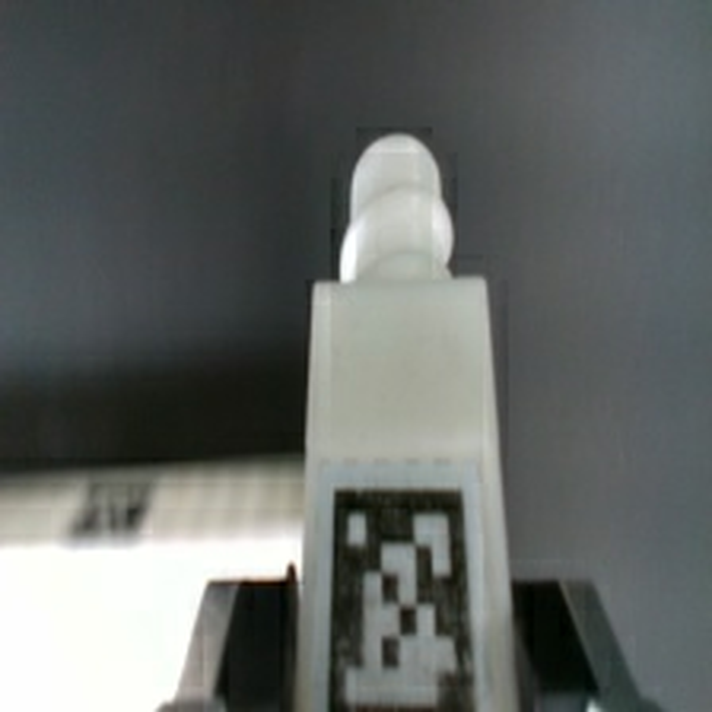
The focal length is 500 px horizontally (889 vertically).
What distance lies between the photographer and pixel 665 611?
0.656ft

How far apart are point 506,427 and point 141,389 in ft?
0.42

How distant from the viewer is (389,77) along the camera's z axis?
0.16 metres

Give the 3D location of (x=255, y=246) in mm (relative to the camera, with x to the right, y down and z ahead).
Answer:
(-35, -20, 169)

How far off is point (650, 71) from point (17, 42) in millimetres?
202

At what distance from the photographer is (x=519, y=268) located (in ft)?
0.57

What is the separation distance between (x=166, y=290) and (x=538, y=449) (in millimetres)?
136

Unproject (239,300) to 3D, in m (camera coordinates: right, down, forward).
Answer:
(-0.041, -0.010, 0.172)

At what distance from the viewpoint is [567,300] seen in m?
0.18

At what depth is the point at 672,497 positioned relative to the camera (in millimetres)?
192

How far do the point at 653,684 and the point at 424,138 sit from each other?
156 mm

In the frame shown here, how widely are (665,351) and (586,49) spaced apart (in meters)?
0.07

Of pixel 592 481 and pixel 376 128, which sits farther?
pixel 592 481

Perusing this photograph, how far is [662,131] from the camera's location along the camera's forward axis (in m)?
0.17

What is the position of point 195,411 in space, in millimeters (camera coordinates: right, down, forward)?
(-58, 12, 176)

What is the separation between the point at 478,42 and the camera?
16.2 cm

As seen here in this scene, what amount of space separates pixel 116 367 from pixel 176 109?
5.4 cm

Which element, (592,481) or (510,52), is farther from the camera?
(592,481)

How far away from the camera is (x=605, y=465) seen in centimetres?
18.9

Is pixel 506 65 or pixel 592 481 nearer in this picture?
pixel 506 65

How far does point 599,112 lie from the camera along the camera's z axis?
0.17 m
